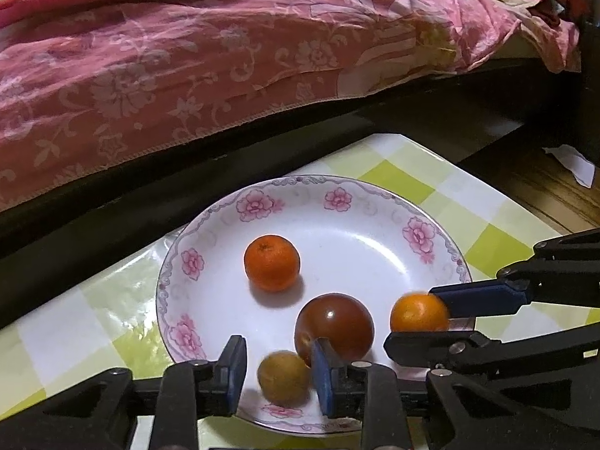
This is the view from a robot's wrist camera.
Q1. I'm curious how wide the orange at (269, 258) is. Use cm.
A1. ~3.3 cm

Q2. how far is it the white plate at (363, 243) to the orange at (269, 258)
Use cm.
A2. ~7.5 cm

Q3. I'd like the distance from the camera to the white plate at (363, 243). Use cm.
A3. ~25.3 cm

